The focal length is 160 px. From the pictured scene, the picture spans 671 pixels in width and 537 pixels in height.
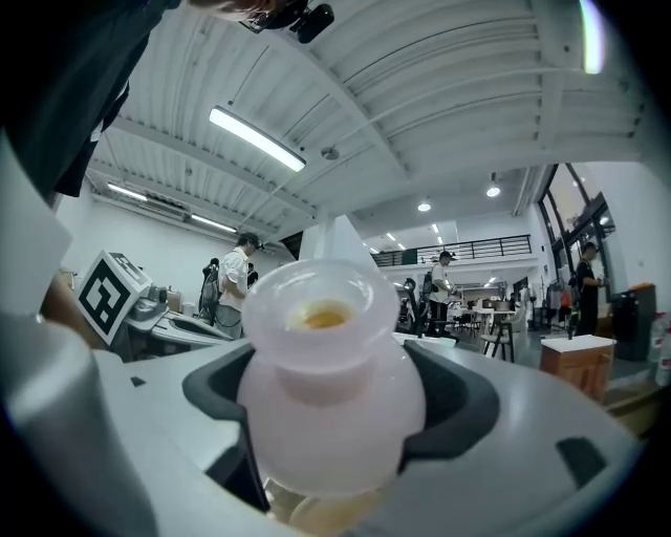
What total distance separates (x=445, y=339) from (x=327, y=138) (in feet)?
8.22

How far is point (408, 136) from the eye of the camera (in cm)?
140.8

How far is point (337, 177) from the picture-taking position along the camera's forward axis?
226.1cm

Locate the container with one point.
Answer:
(329, 388)

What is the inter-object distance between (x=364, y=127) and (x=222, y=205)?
3671 millimetres

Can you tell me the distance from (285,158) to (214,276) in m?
1.50

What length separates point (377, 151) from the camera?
169.6cm

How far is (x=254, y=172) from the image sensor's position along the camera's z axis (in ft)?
7.31

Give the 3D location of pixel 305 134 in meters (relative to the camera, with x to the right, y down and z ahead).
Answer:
(-0.373, -1.560, 1.555)

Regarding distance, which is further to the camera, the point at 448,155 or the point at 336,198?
the point at 336,198

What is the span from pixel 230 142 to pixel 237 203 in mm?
1841

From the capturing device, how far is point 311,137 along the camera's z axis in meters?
1.60

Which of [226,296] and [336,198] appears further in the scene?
[336,198]

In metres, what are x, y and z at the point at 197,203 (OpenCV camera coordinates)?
(-3.321, -1.453, 2.895)

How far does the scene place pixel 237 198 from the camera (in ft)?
9.85

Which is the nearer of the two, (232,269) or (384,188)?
(232,269)

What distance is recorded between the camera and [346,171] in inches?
83.16

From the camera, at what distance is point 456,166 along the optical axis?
4.680 ft
